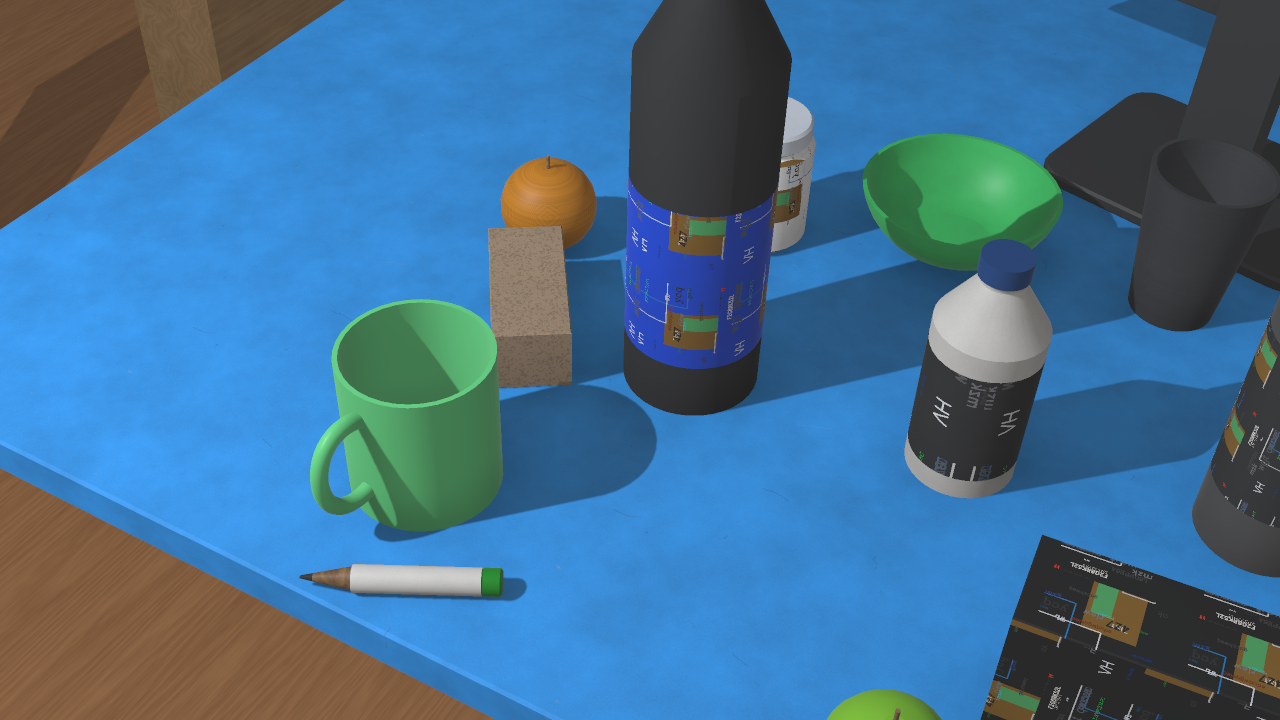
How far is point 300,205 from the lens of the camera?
3.549 ft

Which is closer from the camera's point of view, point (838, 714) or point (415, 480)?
point (838, 714)

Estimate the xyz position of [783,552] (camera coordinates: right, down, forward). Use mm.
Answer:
(83, 111, 844)

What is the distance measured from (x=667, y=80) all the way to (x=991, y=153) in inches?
15.64

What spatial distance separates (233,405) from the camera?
922mm

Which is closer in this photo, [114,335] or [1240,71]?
[114,335]

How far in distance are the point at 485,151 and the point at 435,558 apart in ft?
1.35

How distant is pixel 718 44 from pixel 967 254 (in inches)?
12.06

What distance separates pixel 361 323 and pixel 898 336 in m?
0.37

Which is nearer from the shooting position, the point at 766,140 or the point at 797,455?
the point at 766,140

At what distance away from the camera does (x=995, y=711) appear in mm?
731

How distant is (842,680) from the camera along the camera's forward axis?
2.555 feet

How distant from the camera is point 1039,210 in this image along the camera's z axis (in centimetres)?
105.6

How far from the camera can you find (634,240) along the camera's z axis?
0.86m

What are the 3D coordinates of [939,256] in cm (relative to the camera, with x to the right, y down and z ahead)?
(20.5, -7.1, 100.4)

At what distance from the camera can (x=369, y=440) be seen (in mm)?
807

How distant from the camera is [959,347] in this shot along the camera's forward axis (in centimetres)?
81.3
